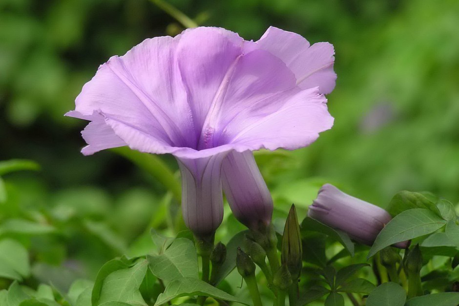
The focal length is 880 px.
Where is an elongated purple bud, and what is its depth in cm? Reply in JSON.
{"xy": [349, 215], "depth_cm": 25.7}
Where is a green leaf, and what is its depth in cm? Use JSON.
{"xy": [407, 228], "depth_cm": 24.1}
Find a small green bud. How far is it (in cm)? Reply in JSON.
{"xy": [292, 245], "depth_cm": 24.3}
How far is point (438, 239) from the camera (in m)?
0.25
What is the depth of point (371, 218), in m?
0.26
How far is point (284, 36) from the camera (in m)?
0.25
